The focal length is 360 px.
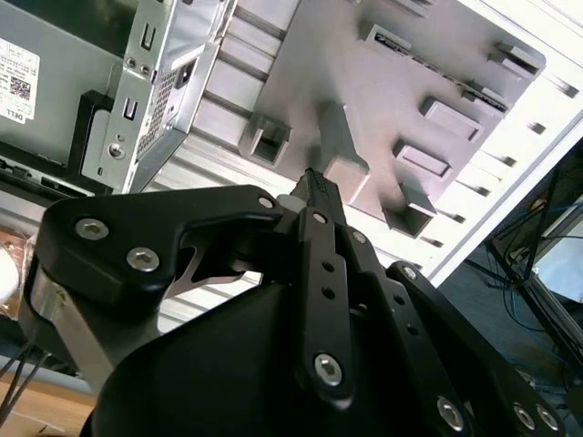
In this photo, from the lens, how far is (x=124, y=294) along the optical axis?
70 millimetres

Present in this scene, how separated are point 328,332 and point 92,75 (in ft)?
0.615

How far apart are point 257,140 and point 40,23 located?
17.8 cm

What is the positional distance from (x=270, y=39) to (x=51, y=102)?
19.2 cm

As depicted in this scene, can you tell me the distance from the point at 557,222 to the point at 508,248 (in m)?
0.242

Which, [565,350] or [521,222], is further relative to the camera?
[521,222]

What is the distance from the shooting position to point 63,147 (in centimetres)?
21.1

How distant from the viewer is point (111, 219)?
82mm

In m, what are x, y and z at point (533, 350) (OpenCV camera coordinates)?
(1.193, 0.661, 1.752)

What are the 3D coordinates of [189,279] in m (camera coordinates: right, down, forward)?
(-0.029, 0.018, 0.102)

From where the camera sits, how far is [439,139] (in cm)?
35.4

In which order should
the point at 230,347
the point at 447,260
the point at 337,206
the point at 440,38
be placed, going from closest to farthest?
the point at 230,347 < the point at 337,206 < the point at 440,38 < the point at 447,260

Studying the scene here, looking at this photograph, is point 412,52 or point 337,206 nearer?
point 337,206

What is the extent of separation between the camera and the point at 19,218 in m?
0.433

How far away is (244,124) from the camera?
0.361 m

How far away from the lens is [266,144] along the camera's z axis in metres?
0.352

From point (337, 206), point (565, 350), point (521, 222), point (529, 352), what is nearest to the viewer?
point (337, 206)

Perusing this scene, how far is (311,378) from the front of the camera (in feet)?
0.207

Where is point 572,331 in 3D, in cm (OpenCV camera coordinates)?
(87.1, 35.9, 110.2)

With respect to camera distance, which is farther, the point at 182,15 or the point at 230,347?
the point at 182,15

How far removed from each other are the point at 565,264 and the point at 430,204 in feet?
4.132

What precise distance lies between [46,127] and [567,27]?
405 millimetres

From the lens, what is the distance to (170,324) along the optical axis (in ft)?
1.672
